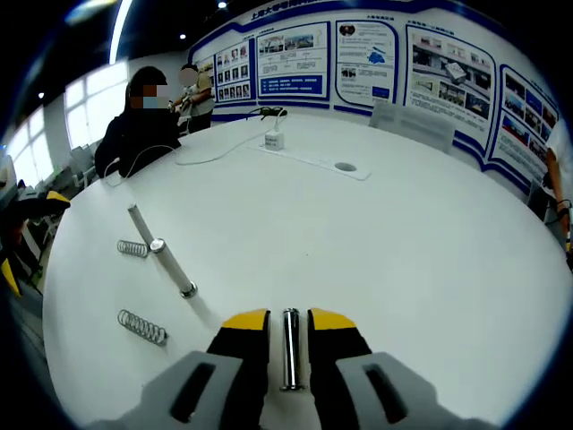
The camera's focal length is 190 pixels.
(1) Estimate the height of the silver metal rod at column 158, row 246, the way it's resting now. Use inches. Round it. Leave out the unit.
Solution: 2
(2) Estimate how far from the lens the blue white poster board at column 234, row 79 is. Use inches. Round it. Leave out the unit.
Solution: 95
